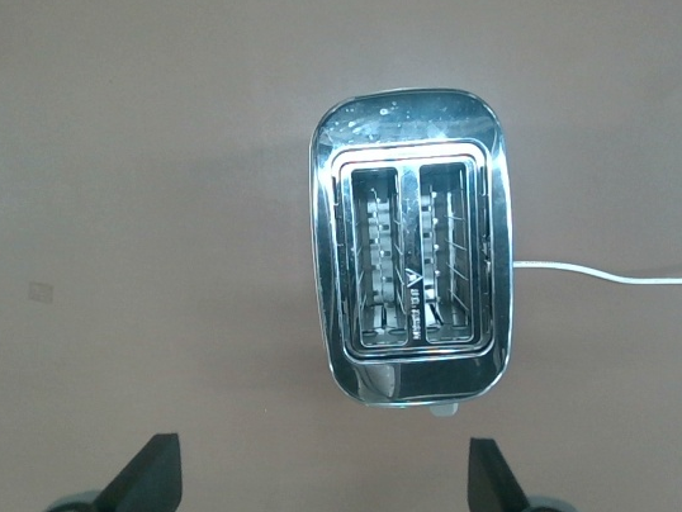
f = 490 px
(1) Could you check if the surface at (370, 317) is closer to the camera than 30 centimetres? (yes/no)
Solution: no
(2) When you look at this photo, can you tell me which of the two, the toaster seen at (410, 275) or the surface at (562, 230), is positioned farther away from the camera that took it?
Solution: the surface at (562, 230)
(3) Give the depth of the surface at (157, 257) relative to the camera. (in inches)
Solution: 22.9 inches
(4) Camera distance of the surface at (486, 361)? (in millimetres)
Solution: 384 millimetres
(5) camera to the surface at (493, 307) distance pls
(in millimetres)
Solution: 383 millimetres
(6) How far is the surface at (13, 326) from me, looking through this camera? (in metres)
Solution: 0.601 metres
